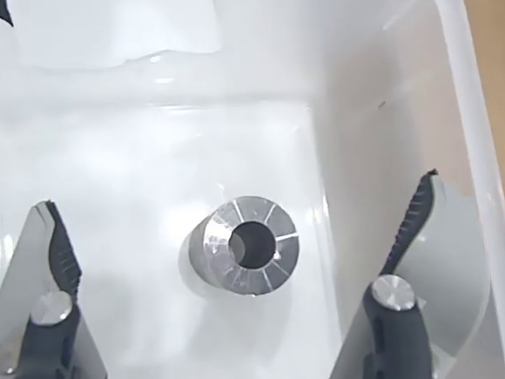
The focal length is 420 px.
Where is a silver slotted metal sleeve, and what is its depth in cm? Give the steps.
Location: (244, 247)
Endpoints: (215, 209), (277, 288)
Apparent span = √((277 - 215)² + (288 - 209)²) = 100 px
Real span ≈ 3.8 cm
Distance = focal length · real span / apparent span = 420 · 3.8 / 100 = 16.0 cm
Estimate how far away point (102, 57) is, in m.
0.165
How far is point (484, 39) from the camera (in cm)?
26.0
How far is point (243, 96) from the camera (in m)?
0.218
